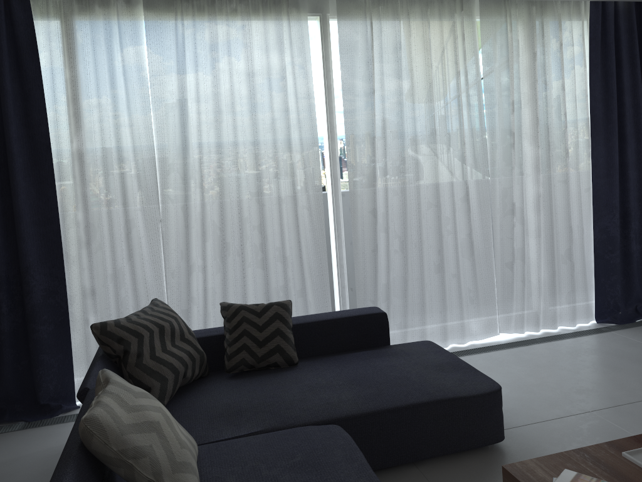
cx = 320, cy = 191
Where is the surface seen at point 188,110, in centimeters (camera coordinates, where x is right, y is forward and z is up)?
(-88, 367, 53)

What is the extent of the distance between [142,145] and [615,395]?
3216 mm

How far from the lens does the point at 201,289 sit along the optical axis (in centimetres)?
372

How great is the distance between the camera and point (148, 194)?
3623mm

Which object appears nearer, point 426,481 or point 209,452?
point 209,452

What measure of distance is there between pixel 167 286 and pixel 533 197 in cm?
279

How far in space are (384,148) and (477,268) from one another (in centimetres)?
117

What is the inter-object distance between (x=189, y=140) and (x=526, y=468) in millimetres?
2704

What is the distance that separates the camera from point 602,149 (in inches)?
174

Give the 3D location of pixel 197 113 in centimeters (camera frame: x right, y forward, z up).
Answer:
(-82, 368, 52)

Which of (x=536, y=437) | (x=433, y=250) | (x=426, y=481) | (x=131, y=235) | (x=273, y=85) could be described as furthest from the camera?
(x=433, y=250)

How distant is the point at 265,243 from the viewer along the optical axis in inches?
149

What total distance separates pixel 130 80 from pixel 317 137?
4.23 feet

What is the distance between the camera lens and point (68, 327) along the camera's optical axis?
3467mm

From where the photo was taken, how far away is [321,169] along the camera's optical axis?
13.2 feet

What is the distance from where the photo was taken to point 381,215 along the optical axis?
13.1 feet

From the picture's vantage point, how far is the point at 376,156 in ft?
13.1

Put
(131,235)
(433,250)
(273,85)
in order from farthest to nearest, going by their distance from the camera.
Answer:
(433,250), (273,85), (131,235)

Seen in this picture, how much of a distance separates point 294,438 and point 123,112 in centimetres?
234

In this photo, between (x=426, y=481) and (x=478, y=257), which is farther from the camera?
(x=478, y=257)

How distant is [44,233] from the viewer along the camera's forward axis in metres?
3.41

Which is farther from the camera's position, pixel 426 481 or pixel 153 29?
pixel 153 29

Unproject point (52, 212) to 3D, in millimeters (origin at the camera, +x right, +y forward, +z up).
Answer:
(-1658, 3418, -129)
